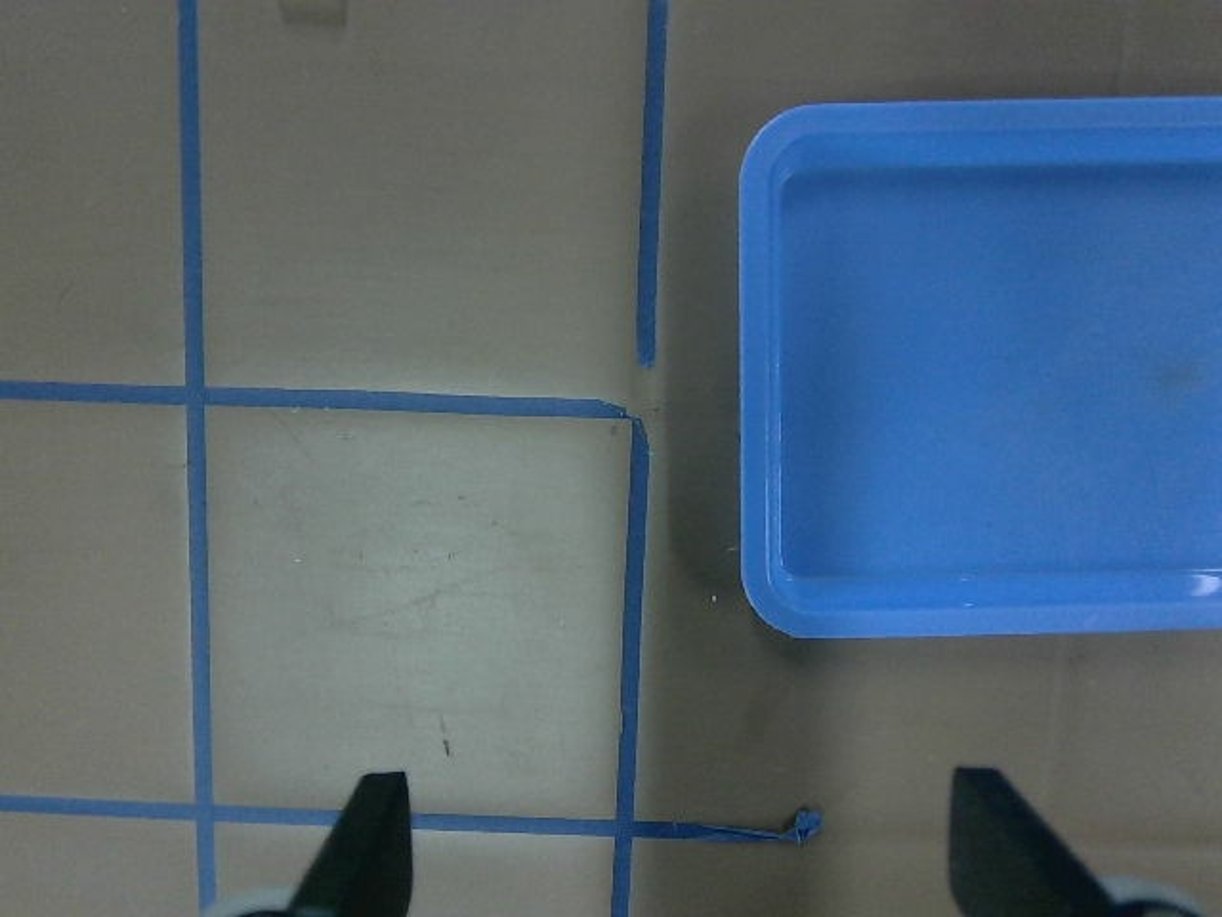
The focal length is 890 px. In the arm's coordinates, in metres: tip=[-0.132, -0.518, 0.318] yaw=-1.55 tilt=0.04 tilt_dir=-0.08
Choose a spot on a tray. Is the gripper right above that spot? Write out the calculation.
Tray: at (982, 281)
Going straight down, the gripper lands at: (641, 520)
Offset right in the image ≈ 0.182 m
Offset up in the image ≈ 0.125 m
Image right, in the arm's axes = (cos(yaw), sin(yaw)) = (cos(-1.55), sin(-1.55)) = (0.021, -1.000)
Image up, in the arm's axes = (-sin(yaw), cos(yaw)) = (1.000, 0.021)
Move = offset right × image right + offset up × image up = 0.182 × (0.021, -1.000) + 0.125 × (1.000, 0.021) = (0.129, -0.179) m
New position = tip + move = (-0.132, -0.518) + (0.129, -0.179) = (-0.003, -0.697) m
Length of the move = √(0.129² + (-0.179)²) = 0.221 m
Lined up (within 0.02 m)? 0.221 ≥ 0.02, so no
